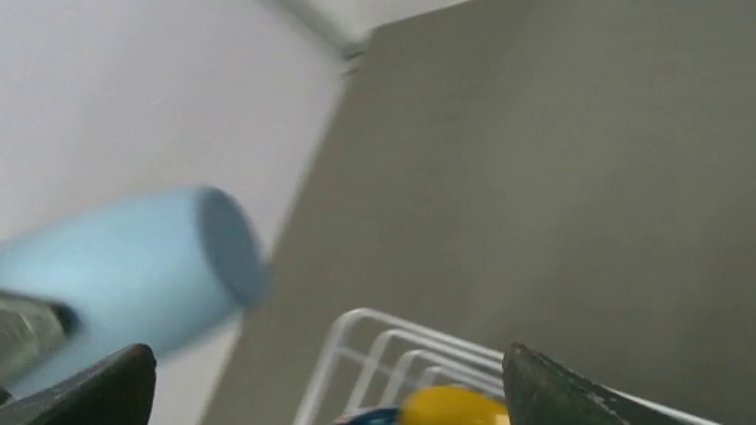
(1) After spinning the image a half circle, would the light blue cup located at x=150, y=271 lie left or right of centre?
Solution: right
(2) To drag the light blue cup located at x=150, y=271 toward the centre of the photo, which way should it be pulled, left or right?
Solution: right
